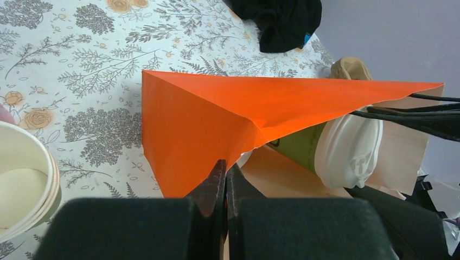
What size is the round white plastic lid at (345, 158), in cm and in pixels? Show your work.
True size ≈ 6.6 cm
Edge pixels: (340, 187), (354, 116)
Size in the image = sqrt((354 - 340)^2 + (187 - 116)^2) = 72 px
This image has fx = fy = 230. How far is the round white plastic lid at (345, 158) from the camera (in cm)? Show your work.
Distance from the camera = focal length * true size / size in the image = 230 * 6.6 / 72 = 21.1 cm
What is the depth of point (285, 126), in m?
0.118
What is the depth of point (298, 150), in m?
0.232
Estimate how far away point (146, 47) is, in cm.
41.5
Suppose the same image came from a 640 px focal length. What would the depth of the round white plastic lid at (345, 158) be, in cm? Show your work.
Distance from the camera = focal length * true size / size in the image = 640 * 6.6 / 72 = 58.7 cm
